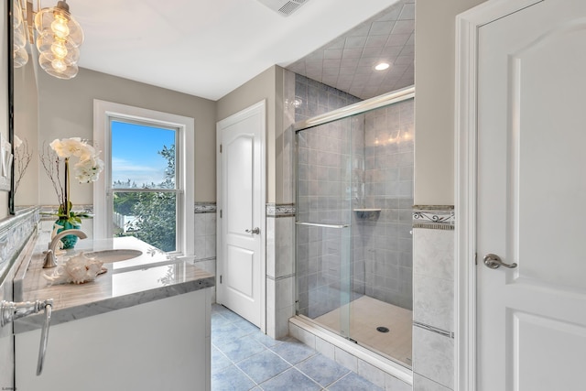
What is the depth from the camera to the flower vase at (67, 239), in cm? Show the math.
Edges: (65, 218), (65, 249)
Real size across the line of sight ~ 18.3 cm
Size in pixels = 249 - 218 = 31 px
Focal length ~ 270 px
Distance = focal length * real size / size in pixels = 270 * 18.3 / 31 = 159.4 cm
